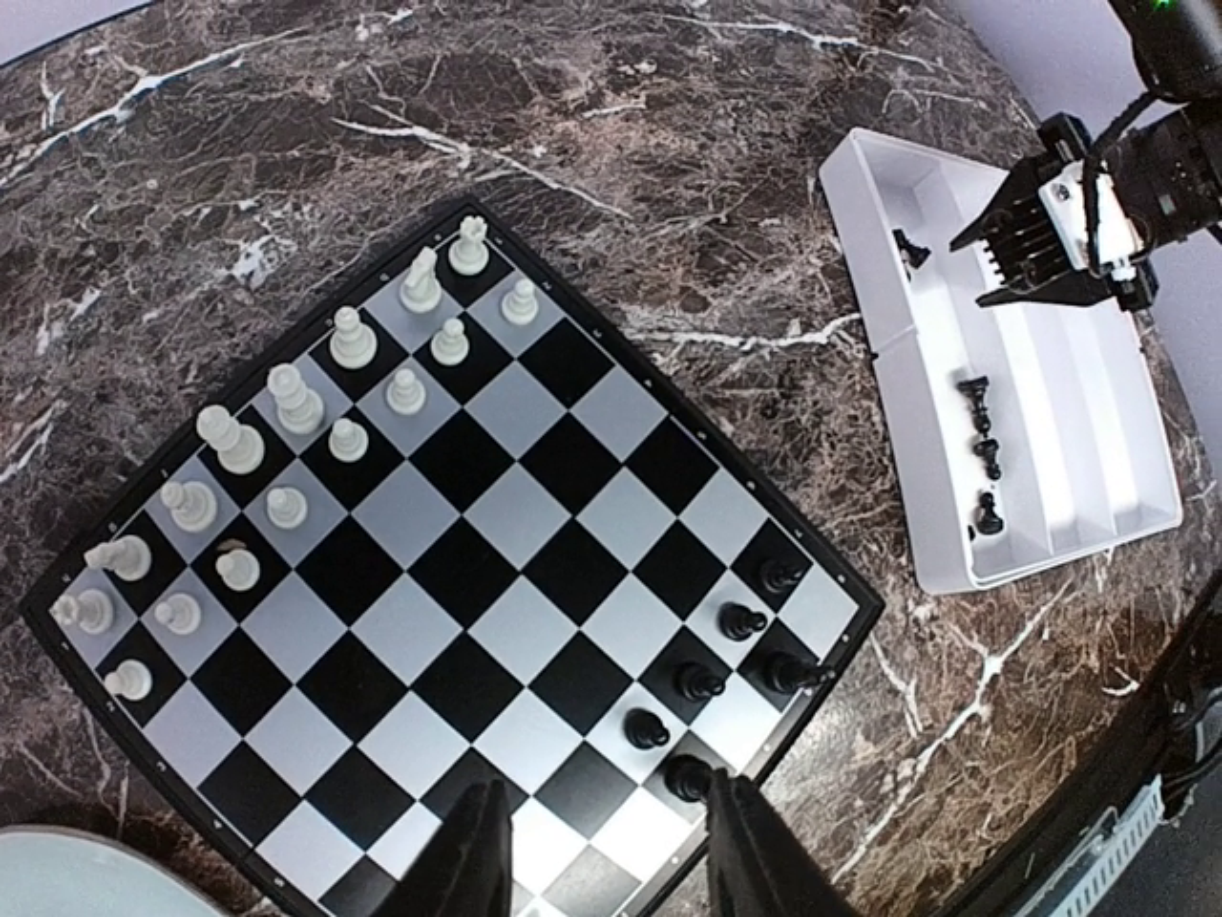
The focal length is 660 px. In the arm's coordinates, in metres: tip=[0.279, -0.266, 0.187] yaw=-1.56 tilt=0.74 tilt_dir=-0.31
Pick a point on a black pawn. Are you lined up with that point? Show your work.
Black pawn: at (739, 621)
Spot straight below the gripper: (495, 709)
Offset right in the image ~ 0.098 m
Offset up in the image ~ 0.033 m
Image right, in the arm's axes = (cos(yaw), sin(yaw)) = (cos(-1.56), sin(-1.56)) = (0.011, -1.000)
Image up, in the arm's axes = (-sin(yaw), cos(yaw)) = (1.000, 0.011)
Move = offset right * image right + offset up * image up = 0.098 * (0.011, -1.000) + 0.033 * (1.000, 0.011) = (0.034, -0.098) m
New position = tip + move = (0.279, -0.266) + (0.034, -0.098) = (0.313, -0.364) m
Distance to move = sqrt(0.034**2 + (-0.098)**2) = 0.104 m
Lined up (within 0.02 m)? 0.104 >= 0.02, so no
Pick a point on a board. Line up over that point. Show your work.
Board: at (499, 583)
Spot straight below the gripper: (495, 709)
Offset right in the image ~ 0.002 m
Offset up in the image ~ 0.050 m
Image right, in the arm's axes = (cos(yaw), sin(yaw)) = (cos(-1.56), sin(-1.56)) = (0.011, -1.000)
Image up, in the arm's axes = (-sin(yaw), cos(yaw)) = (1.000, 0.011)
Move = offset right * image right + offset up * image up = 0.002 * (0.011, -1.000) + 0.050 * (1.000, 0.011) = (0.050, -0.001) m
New position = tip + move = (0.279, -0.266) + (0.050, -0.001) = (0.329, -0.267) m
Distance to move = sqrt(0.050**2 + (-0.001)**2) = 0.050 m
Already lined up (within 0.02 m)? 0.050 >= 0.02, so no
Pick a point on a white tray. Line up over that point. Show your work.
White tray: at (1089, 486)
Spot straight below the gripper: (495, 709)
Offset right in the image ~ 0.378 m
Offset up in the image ~ 0.101 m
Image right, in the arm's axes = (cos(yaw), sin(yaw)) = (cos(-1.56), sin(-1.56)) = (0.011, -1.000)
Image up, in the arm's axes = (-sin(yaw), cos(yaw)) = (1.000, 0.011)
Move = offset right * image right + offset up * image up = 0.378 * (0.011, -1.000) + 0.101 * (1.000, 0.011) = (0.105, -0.377) m
New position = tip + move = (0.279, -0.266) + (0.105, -0.377) = (0.384, -0.643) m
Distance to move = sqrt(0.105**2 + (-0.377)**2) = 0.391 m
Already lined up (within 0.02 m)? 0.391 >= 0.02, so no
